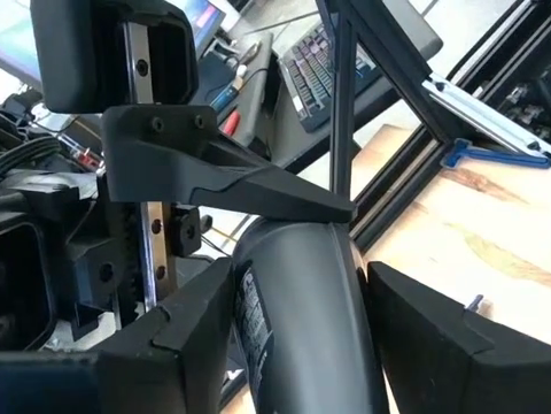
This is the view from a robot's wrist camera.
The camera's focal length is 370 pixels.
State the distance between the gripper fingertips and the grey rounded tube. Tell me briefly.
Looks like 1.2 in.
